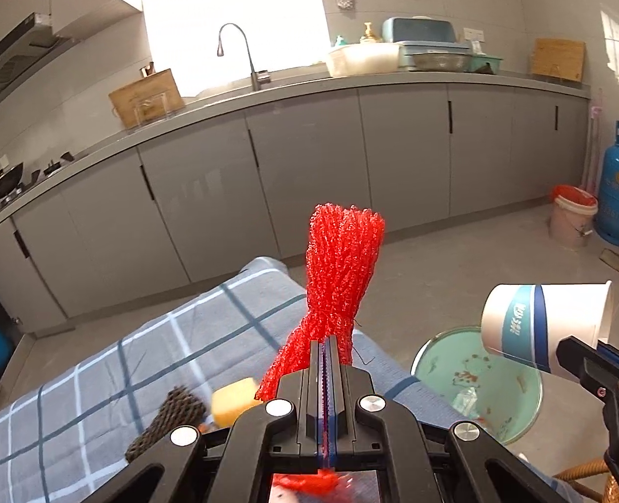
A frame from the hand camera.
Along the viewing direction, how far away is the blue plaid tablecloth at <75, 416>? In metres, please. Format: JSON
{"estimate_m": 0.295}

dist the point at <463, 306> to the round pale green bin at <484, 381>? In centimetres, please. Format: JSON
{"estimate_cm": 55.7}

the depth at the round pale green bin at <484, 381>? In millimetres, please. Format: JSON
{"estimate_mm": 476}

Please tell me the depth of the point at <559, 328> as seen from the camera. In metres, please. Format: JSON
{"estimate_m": 0.118}

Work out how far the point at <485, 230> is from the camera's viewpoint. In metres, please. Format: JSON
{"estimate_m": 1.349}

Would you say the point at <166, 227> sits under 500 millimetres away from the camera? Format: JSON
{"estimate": false}

